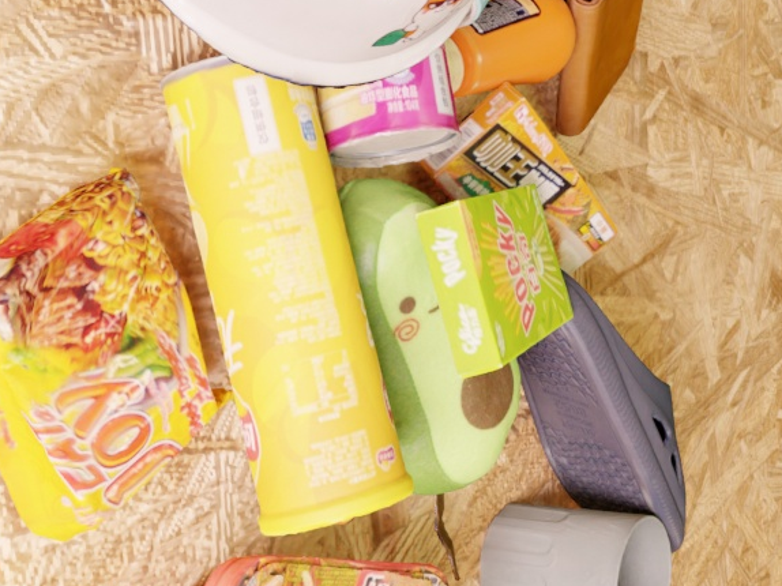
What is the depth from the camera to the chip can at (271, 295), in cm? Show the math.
Edges: (223, 56), (332, 525)
Physical size across the line of sight ≈ 22.2 cm
Apparent size = √((332 - 223)² + (525 - 56)²) = 481 px
Focal length ≈ 1250 px
Depth = focal length × physical size / apparent size = 1250 × 22.2 / 481 = 57.7 cm
